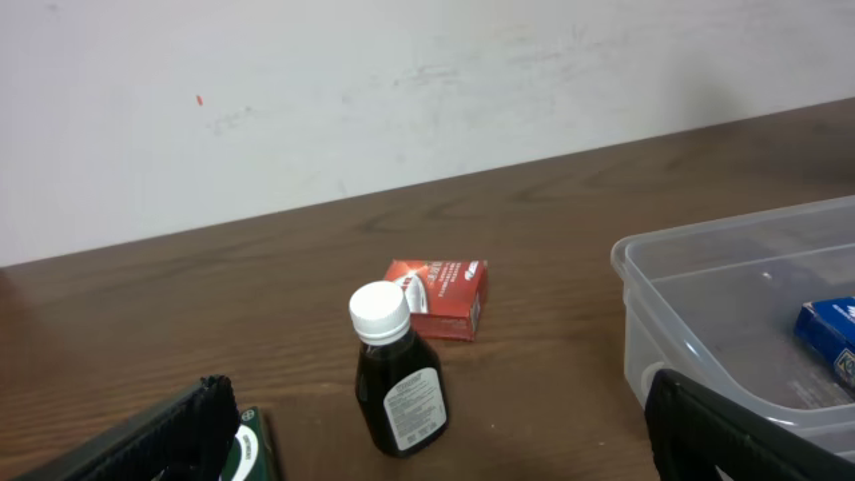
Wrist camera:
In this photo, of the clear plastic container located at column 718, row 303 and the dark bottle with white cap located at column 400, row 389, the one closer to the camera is the dark bottle with white cap.
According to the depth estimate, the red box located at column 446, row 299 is 33.8 centimetres from the camera.
